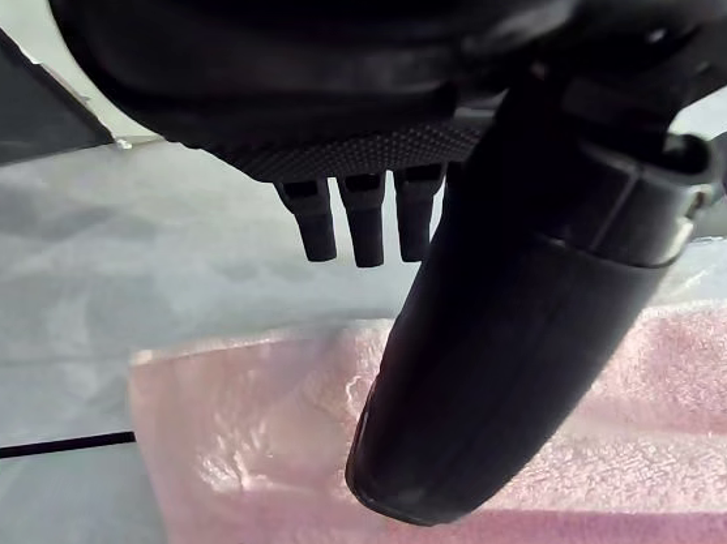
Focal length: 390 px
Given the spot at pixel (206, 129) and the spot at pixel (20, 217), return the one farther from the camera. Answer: The spot at pixel (20, 217) is further away.
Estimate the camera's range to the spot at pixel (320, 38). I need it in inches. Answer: Looks like 1.8 inches.
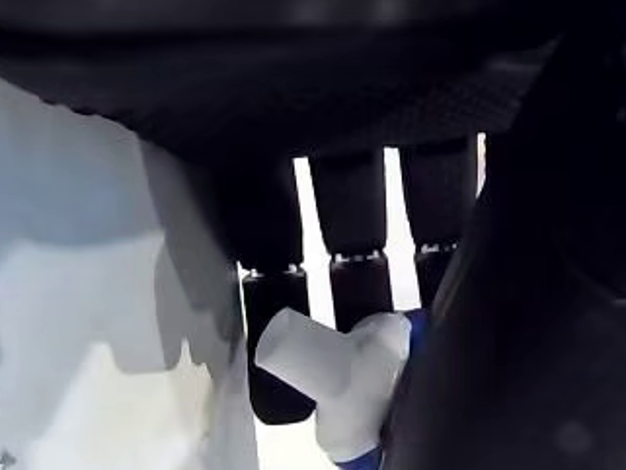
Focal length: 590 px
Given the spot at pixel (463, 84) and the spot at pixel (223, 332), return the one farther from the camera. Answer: The spot at pixel (223, 332) is further away.
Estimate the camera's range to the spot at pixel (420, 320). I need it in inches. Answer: Looks like 4.4 inches.
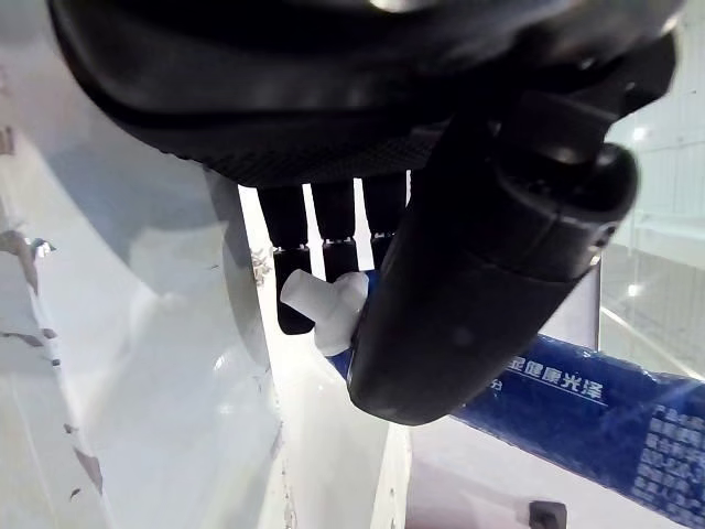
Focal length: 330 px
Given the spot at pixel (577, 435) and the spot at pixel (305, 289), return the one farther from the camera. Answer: The spot at pixel (305, 289) is further away.
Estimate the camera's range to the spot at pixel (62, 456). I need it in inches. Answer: Looks like 2.7 inches.
